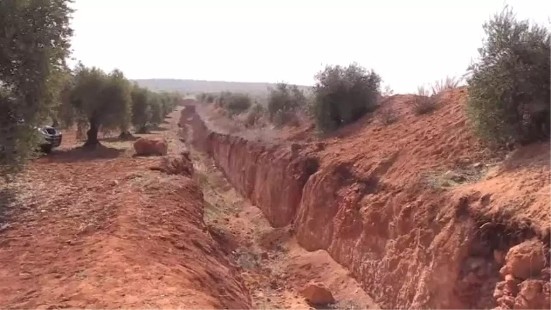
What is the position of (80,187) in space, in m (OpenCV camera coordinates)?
(-5.03, 0.84, 12.53)

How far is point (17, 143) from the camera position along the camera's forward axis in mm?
10992

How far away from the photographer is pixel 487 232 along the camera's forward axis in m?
8.05

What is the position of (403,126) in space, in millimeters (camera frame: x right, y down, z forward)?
(4206, -952, 15984)

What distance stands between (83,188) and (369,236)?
730 cm

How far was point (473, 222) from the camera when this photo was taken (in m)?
8.35

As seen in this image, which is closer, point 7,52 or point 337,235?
point 7,52

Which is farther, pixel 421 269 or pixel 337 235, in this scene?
pixel 337 235

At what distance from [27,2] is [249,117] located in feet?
87.4

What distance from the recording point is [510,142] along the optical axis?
10.1 metres

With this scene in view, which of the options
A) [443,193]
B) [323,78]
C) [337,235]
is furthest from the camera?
[323,78]

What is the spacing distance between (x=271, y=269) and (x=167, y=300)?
7335 millimetres

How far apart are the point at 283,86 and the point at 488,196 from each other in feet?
92.3

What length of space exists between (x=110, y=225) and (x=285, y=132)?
17.1 meters

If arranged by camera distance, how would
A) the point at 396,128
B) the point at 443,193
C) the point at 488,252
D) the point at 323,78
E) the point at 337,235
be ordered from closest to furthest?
1. the point at 488,252
2. the point at 443,193
3. the point at 337,235
4. the point at 396,128
5. the point at 323,78

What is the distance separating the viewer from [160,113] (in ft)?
154

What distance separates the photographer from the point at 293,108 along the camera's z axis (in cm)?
3306

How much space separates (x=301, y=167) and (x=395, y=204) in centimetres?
655

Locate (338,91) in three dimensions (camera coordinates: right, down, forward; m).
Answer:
(2.79, -2.80, 21.44)

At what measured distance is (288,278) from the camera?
1265 cm

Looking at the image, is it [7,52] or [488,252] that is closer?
[488,252]

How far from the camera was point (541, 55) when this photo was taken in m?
10.0

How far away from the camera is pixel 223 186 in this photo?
1013 inches
